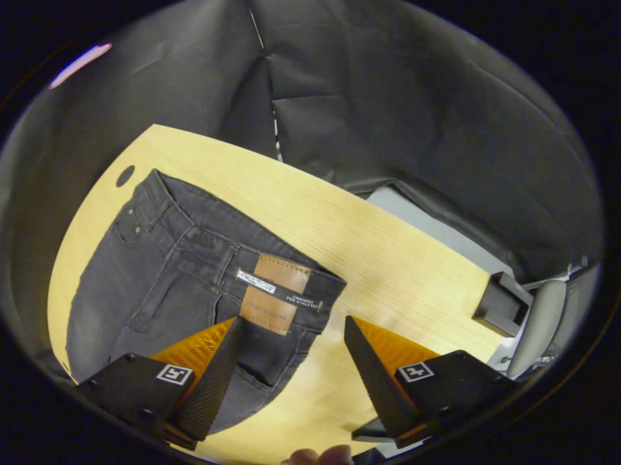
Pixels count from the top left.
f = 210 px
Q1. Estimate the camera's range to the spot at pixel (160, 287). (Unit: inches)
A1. Depth: 6.2 in.

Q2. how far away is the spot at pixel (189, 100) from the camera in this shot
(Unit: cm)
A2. Its depth is about 38.9 cm.

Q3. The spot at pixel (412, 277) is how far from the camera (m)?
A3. Roughly 0.155 m.

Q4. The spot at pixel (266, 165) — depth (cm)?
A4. The camera is 22.2 cm from the spot at pixel (266, 165).

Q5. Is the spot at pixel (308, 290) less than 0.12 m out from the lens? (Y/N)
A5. N

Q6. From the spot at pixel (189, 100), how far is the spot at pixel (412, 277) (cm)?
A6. I get 66.3 cm.

